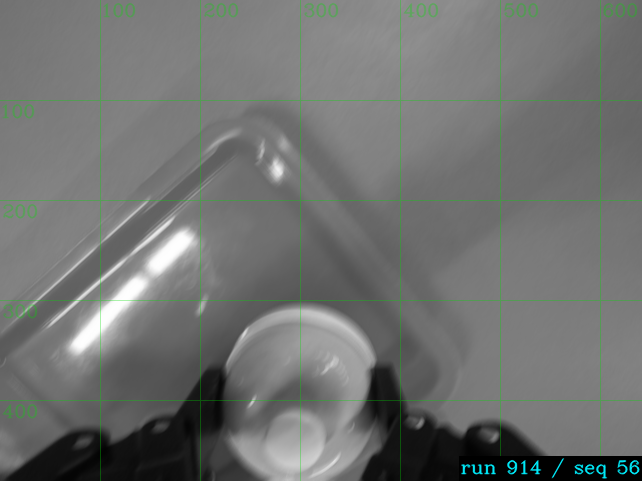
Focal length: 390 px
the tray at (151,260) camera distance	11.7 inches
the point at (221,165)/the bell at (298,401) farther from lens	the point at (221,165)
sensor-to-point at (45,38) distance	10.7 inches
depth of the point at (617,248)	11.7 inches
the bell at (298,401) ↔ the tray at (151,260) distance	8.3 inches
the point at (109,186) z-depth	11.5 inches
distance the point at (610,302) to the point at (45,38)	18.4 inches
